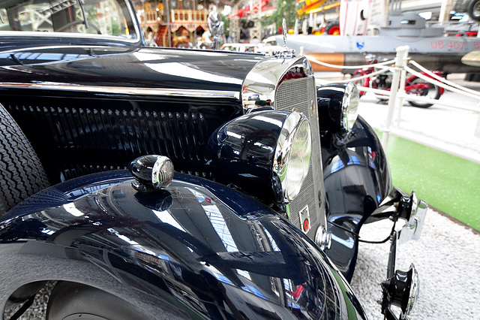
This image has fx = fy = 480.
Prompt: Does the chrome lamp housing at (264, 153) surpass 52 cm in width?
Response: No.

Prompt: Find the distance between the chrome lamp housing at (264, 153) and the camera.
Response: The camera is 122 cm from the chrome lamp housing at (264, 153).

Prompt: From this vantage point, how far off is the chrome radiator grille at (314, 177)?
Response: Depth: 164 cm.

